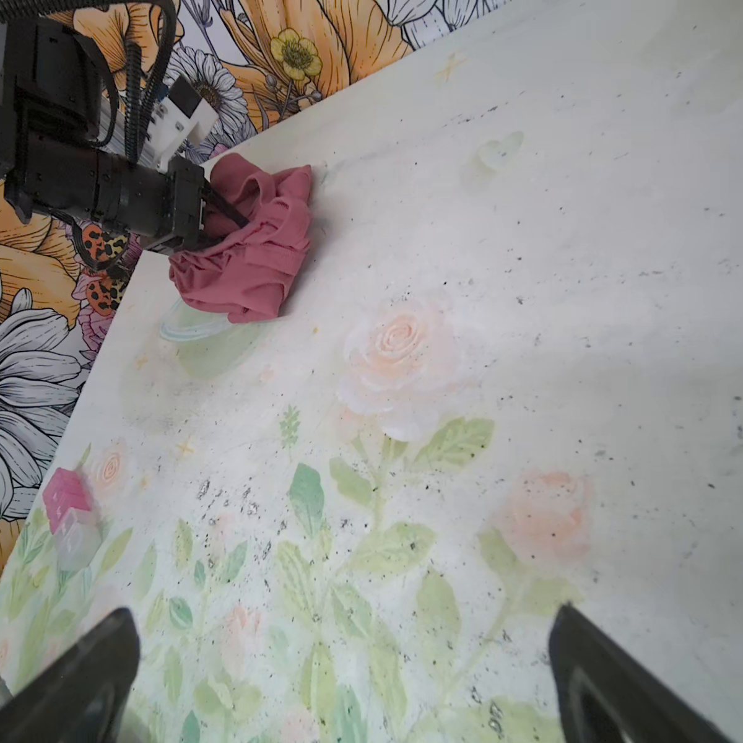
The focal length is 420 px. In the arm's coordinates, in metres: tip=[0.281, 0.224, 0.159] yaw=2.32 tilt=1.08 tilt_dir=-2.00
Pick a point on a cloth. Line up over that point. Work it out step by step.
Cloth: at (236, 280)
Where the gripper would land: (516, 625)
Offset right in the image: about -0.195 m
Offset up in the image: about 0.274 m
Image right, in the arm's axes = (cos(yaw), sin(yaw)) = (cos(2.32), sin(2.32)) = (-0.681, 0.732)
Image up, in the arm's axes = (-sin(yaw), cos(yaw)) = (-0.732, -0.681)
Move = offset right * image right + offset up * image up = -0.195 * (-0.681, 0.732) + 0.274 * (-0.732, -0.681) = (-0.068, -0.329) m
New position = tip + move = (0.281, 0.224) + (-0.068, -0.329) = (0.213, -0.105) m
Length of the move = sqrt((-0.068)^2 + (-0.329)^2) = 0.336 m
Lined up before moving (within 0.02 m)? 0.336 >= 0.02, so no
